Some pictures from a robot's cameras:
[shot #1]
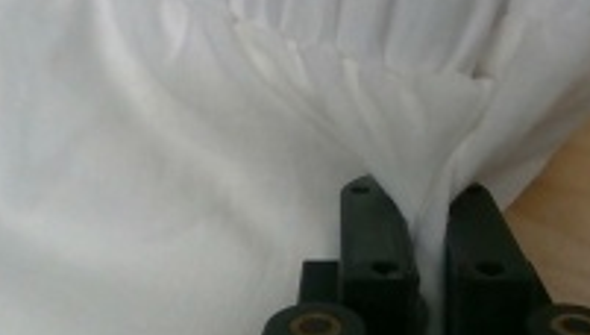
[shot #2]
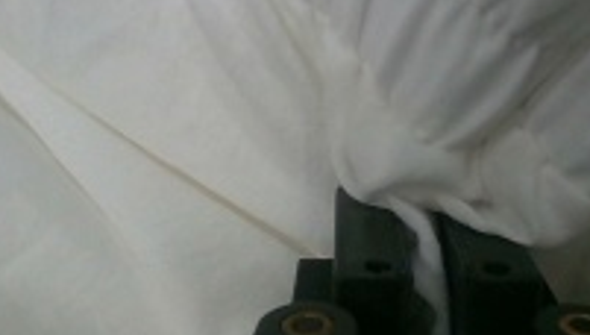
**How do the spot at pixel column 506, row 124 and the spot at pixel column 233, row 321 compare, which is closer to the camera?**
the spot at pixel column 506, row 124

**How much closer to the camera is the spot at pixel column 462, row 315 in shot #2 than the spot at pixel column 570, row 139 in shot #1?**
0.039 metres

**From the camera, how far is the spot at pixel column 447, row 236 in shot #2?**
0.085 metres

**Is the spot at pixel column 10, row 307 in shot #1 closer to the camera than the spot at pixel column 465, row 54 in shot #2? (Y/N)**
N

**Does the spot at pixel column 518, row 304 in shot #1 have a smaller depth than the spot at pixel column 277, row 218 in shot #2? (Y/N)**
Y

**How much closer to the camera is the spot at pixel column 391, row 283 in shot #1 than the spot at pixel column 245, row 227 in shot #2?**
0.044 metres

